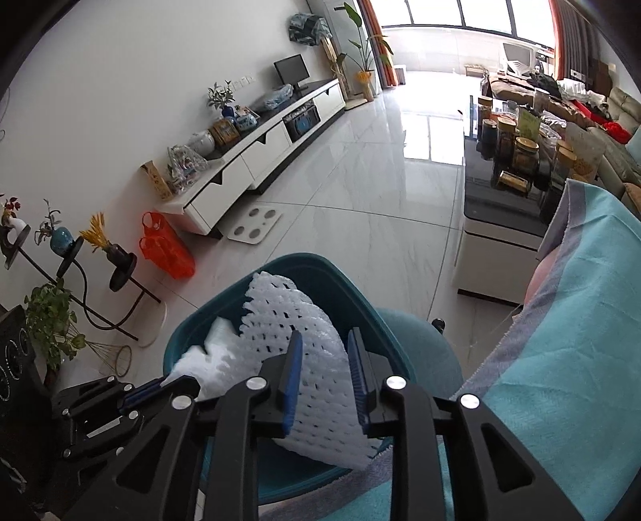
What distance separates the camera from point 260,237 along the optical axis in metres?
1.27

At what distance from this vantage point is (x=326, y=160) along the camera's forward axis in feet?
5.20

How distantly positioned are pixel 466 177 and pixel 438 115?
1.72 metres

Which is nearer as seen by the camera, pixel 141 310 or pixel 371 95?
pixel 141 310

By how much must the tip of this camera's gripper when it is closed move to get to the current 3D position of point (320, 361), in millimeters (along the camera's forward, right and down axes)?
(13, -3, 14)

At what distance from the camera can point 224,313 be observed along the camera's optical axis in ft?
0.73

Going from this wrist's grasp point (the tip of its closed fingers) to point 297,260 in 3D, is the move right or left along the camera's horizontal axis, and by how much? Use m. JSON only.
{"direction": "left", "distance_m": 0.024}

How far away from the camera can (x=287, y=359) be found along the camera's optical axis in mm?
93

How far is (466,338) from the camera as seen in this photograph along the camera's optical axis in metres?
0.70

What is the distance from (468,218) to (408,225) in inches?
21.83

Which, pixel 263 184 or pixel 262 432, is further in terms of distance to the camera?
pixel 263 184

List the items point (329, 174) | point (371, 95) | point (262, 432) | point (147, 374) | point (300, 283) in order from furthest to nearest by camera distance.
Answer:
1. point (371, 95)
2. point (329, 174)
3. point (147, 374)
4. point (300, 283)
5. point (262, 432)

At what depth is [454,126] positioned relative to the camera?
1.54 metres

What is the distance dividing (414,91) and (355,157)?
1.87m

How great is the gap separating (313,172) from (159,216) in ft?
3.32

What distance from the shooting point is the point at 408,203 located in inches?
45.10

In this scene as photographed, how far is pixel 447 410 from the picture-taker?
68 mm

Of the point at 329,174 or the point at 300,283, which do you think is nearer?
the point at 300,283

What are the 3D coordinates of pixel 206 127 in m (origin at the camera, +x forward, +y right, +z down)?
(1.315, -0.801, -1.032)

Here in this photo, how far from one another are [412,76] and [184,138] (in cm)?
323.9

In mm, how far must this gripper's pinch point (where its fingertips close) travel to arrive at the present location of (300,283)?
108

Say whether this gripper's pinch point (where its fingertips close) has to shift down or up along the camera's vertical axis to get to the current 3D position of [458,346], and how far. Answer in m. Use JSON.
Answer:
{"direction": "down", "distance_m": 0.187}

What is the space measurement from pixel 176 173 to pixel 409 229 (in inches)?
51.29

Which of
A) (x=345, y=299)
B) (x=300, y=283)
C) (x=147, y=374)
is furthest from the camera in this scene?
(x=147, y=374)

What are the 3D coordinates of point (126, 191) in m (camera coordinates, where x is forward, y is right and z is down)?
(1.013, -1.132, -0.499)

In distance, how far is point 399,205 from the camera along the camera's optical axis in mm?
1151

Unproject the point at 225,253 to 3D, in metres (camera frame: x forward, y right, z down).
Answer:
(1.298, -0.544, -0.138)
